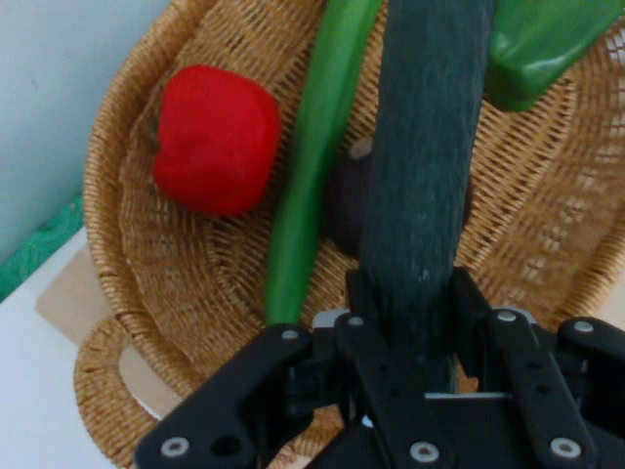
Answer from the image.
**Question:** What's the distance from my viewpoint to the basket at <187, 294>? No need to be exact.
**Answer:** ~348 millimeters

**Question:** Is the red pepper at <216, 137> less than 410 millimeters away from where the picture was taken?
**Answer:** Yes

**Question:** What's the straight distance from the cucumber at <425, 166> over to the basket at <187, 294>? No need to be exact.
**Answer:** ~214 millimeters

**Question:** Is it the case that the slim light green vegetable at <312, 166> is closer to the camera than the cucumber at <425, 166>?
**Answer:** No

**Question:** How far off is the surface at <211, 447> from whoever took this picture? No need to be exact.
**Answer:** ~104 millimeters

**Question:** does the camera sit more than 200 millimeters from the surface at <107, 324>
**Answer:** Yes

**Question:** I need to know which of the surface at <590, 298> and the surface at <340, 76> is farther from the camera.
**Answer:** The surface at <340, 76>

**Question:** What's the z-distance of the surface at <134, 122> from the camera? No need to be exact.
**Answer:** ~348 millimeters

